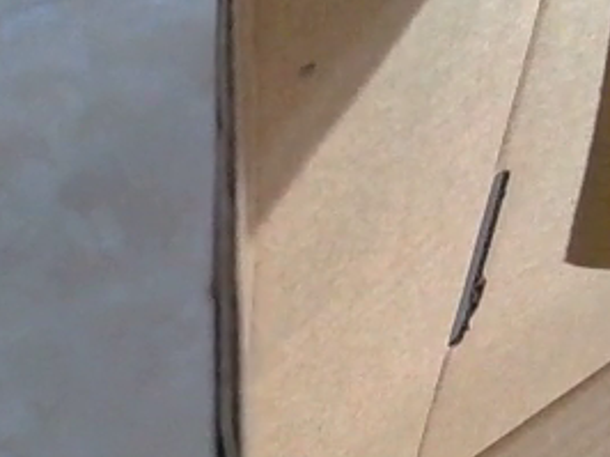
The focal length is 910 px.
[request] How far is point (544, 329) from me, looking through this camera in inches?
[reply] Around 7.1 inches
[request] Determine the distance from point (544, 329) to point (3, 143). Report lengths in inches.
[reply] Around 6.9 inches
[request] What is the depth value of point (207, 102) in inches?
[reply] Around 11.3 inches
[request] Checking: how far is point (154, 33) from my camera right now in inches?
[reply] Around 11.9 inches
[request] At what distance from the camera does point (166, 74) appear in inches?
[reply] Around 11.5 inches
